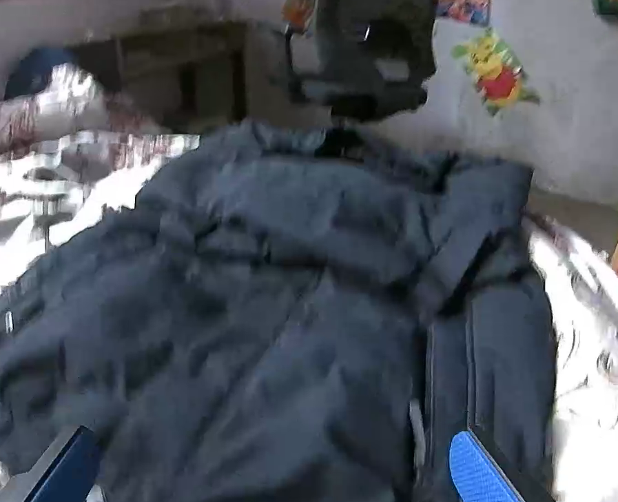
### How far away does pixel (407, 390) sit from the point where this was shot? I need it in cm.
Approx. 26.5cm

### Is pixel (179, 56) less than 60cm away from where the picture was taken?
Nope

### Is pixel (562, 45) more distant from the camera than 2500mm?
Nope

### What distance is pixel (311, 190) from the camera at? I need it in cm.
Approx. 45.9cm

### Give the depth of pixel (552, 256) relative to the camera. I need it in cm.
Approx. 40.4cm

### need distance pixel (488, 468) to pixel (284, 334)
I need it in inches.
Approx. 9.2in

